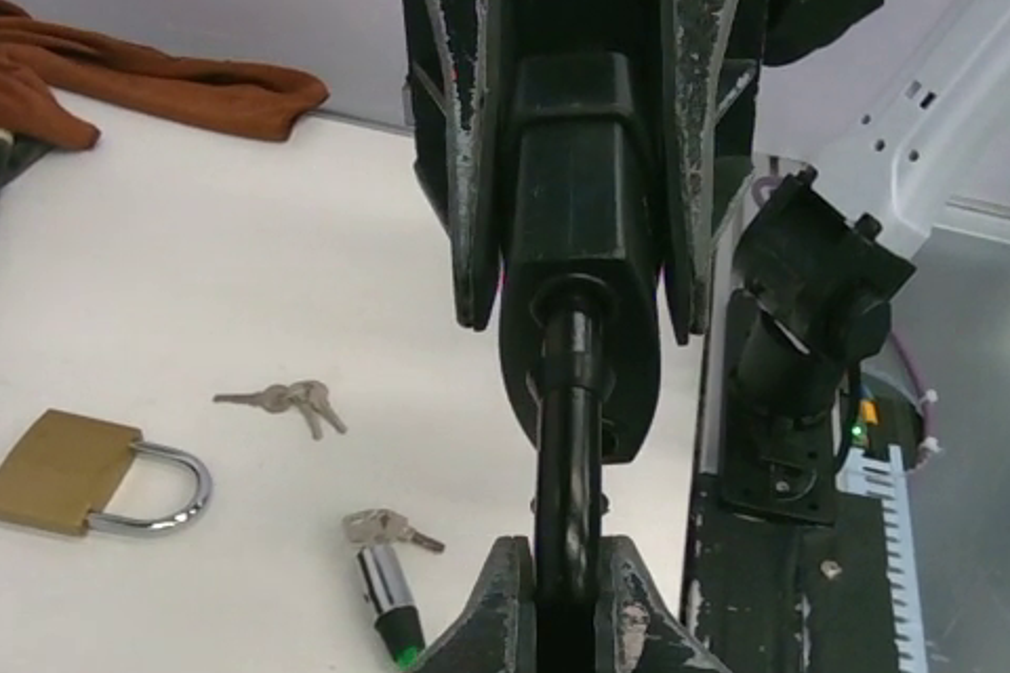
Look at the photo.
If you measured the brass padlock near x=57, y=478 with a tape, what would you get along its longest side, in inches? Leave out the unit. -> 4.0
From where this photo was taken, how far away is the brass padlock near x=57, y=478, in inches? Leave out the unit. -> 17.8
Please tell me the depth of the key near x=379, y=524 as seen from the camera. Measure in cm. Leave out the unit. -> 46.6
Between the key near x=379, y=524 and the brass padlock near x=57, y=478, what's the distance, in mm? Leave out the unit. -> 161
